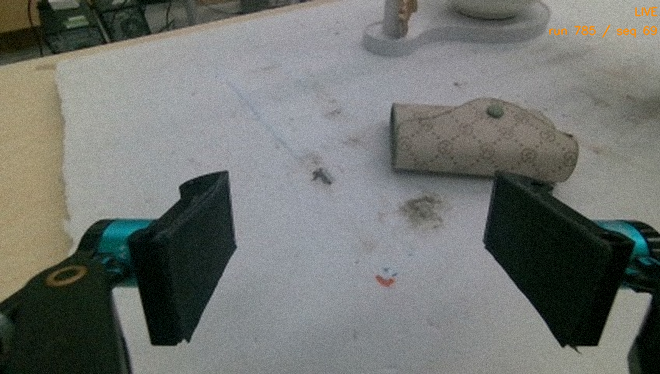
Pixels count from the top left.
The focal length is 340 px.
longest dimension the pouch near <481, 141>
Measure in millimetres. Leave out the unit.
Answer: 110
